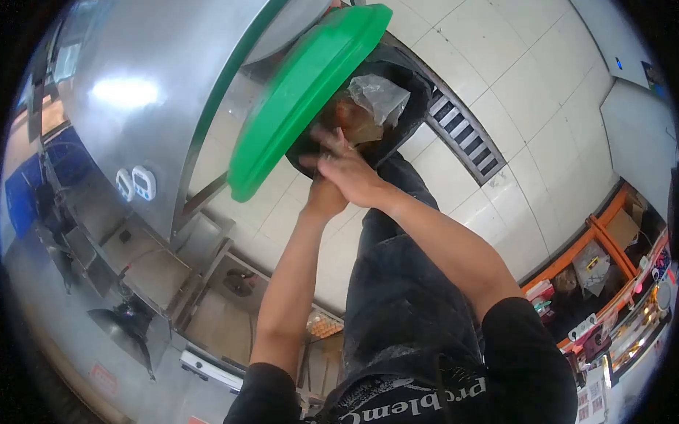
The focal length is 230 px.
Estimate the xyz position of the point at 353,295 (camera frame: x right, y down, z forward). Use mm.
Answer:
(39, 230, 591)

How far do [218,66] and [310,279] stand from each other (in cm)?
38.7

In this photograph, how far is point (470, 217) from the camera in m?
1.194

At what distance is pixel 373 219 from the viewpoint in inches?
32.24

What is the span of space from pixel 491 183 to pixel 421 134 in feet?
1.805

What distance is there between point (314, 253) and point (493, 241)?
131.9 centimetres

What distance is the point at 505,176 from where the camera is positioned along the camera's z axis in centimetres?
102.3

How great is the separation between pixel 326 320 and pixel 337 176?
1628 millimetres

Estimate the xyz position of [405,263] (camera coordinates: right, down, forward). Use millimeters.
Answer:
(168, 130, 545)

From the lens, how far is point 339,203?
0.444m

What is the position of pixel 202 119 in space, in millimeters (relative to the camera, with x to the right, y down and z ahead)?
(-193, -133, 255)

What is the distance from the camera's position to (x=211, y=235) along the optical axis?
1.405 meters

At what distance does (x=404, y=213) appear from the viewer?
1.252 feet

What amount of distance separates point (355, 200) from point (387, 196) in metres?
0.056

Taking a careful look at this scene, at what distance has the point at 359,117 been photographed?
63.2 centimetres

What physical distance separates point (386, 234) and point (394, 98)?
427 mm

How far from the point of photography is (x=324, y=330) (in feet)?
5.597

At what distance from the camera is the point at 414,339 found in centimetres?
39.8
